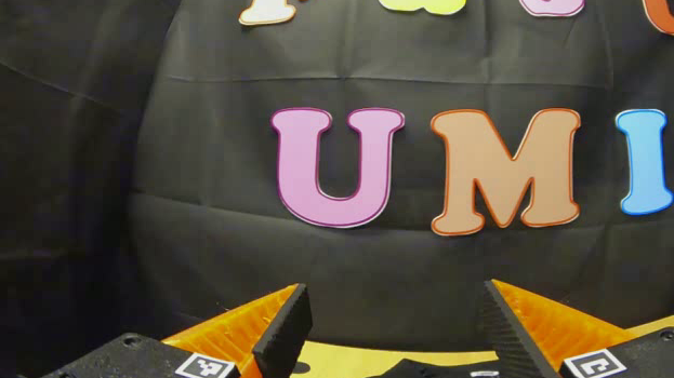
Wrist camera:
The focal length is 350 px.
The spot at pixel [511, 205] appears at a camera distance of 61.9 cm.
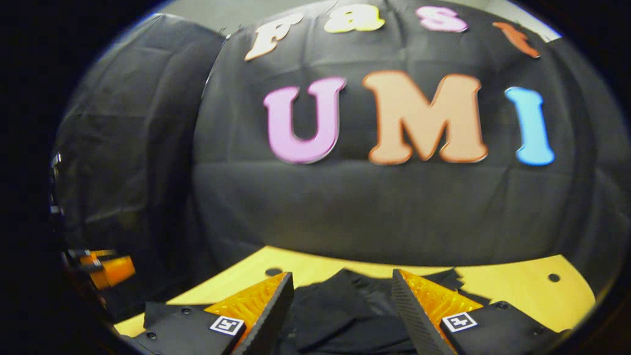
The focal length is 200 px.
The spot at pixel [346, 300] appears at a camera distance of 33.5 cm.
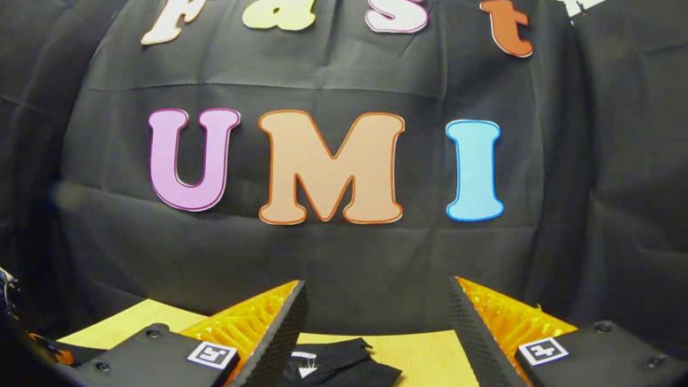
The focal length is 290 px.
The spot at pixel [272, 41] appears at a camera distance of 72.0 cm.
